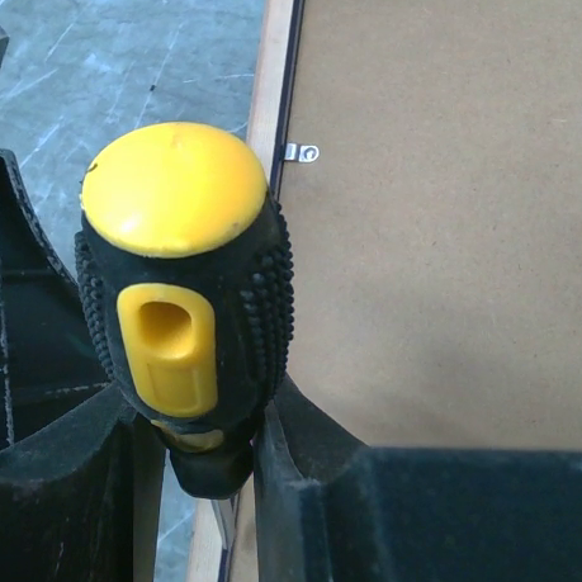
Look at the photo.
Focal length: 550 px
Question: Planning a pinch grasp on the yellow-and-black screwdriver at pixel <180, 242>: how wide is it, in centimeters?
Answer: 2.8

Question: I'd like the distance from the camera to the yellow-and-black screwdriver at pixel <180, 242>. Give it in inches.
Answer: 2.4

